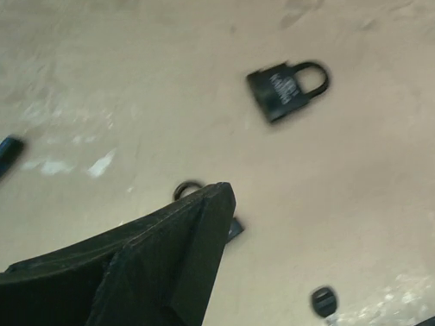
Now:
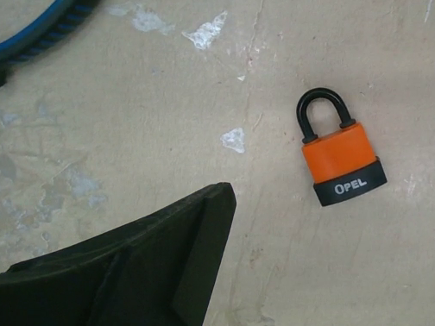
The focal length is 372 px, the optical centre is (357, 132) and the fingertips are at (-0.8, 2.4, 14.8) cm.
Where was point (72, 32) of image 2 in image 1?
out of view
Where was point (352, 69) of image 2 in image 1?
[207, 165]
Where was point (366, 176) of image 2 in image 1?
[228, 227]
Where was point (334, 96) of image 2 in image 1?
[197, 183]
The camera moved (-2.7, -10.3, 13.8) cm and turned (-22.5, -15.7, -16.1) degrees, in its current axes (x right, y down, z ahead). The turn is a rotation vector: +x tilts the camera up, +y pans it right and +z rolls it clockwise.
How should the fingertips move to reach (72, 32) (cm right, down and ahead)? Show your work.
Same point in image 1: out of view, so can't triangulate
Depth ~ 22.8 cm
Right of the camera ~ -17.7 cm
Down from the camera ~ -6.2 cm
Offset = (right, down, depth) - fingertips = (-17.7, -6.2, 22.8) - (-0.8, 2.4, 14.8) = (-16.9, -8.6, 8.0) cm
Between the fingers? no
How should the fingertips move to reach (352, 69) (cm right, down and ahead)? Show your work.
Same point in image 1: (207, 165)
Lens distortion: small
Without the rotation = (207, 165) rotated by (22.5, 15.7, 16.1) degrees = (328, -10)
Disparity in y = -10 - 69 = -79 px
Pixels from centre = -10 - 132 = -142 px
Depth = (focal length * move down - pixels from centre * move ahead) / disparity = (372 * (-10.3) - (-142) * 13.8) / (-79) = (-3831.6 - (-1959.6)) / (-79) = -1872 / (-79) = 23.7 cm
Right of the camera = (x - centre x) * depth / focal length = (352 - 357) * 23.7 / 372 = -0.3 cm
Down from the camera = (y - centre y) * depth / focal length = (69 - 132) * 23.7 / 372 = -4.0 cm
Offset = (right, down, depth) - fingertips = (-0.3, -4.0, 23.7) - (-0.8, 2.4, 14.8) = (0.5, -6.4, 8.9) cm
Between the fingers? no
